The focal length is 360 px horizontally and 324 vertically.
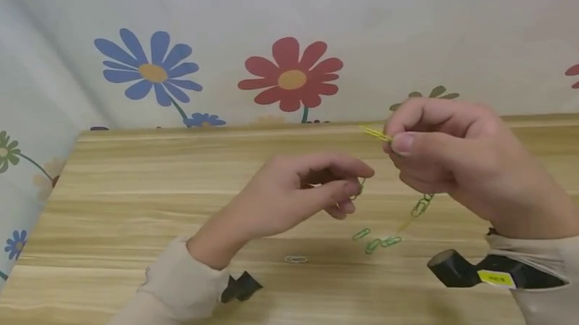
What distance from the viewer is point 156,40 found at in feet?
1.545

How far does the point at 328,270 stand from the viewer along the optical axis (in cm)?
46.4

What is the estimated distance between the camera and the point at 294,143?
1.988ft

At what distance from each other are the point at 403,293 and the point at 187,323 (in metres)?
0.262

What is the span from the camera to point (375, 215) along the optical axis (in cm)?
51.4

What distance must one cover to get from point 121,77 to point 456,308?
1.862 ft

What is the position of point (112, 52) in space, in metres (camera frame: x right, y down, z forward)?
(-0.254, -0.177, 0.491)

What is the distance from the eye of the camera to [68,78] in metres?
0.536

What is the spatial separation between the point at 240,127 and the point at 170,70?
0.171 meters

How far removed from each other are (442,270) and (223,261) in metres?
0.182

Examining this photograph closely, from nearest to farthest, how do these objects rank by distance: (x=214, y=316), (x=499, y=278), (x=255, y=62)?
1. (x=499, y=278)
2. (x=214, y=316)
3. (x=255, y=62)

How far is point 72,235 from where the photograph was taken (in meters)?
0.502

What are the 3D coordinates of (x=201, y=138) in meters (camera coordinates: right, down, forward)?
(-0.153, -0.047, 0.608)

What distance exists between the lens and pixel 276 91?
567 millimetres

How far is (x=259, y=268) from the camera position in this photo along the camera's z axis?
0.458 m

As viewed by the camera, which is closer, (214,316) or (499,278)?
(499,278)

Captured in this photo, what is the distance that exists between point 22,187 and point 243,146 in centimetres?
37.0

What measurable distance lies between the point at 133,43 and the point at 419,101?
389 millimetres

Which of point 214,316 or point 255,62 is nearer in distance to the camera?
point 214,316

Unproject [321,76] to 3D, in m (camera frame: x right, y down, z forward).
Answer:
(0.044, -0.139, 0.550)

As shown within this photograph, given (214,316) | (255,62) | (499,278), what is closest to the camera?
(499,278)

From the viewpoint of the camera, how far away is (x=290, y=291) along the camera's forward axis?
44.4 centimetres
